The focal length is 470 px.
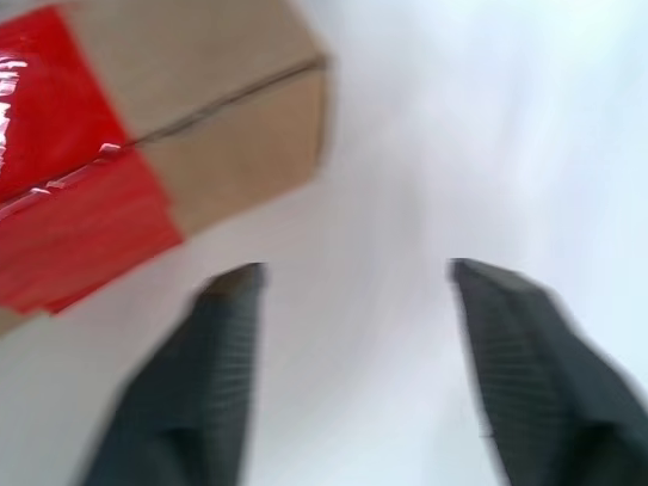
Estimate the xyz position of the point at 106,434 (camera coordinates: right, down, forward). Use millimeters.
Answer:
(-29, 25, 63)

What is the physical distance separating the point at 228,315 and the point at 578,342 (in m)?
0.052

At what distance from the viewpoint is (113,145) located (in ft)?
0.322

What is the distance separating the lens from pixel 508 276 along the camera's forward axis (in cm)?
8.5

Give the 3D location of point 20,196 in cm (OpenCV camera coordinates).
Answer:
(-6.0, -0.9, 9.4)

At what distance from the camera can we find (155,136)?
100 millimetres

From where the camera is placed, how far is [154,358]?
6.8cm

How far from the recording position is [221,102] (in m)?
0.102

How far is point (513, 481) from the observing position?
0.074 m

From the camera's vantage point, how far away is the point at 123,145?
3.87 inches

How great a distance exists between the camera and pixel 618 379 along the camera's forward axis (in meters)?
0.064

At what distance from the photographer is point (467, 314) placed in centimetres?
9.6

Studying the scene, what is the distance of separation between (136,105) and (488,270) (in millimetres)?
80

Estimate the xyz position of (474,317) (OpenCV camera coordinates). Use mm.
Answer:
(29, 14, 91)
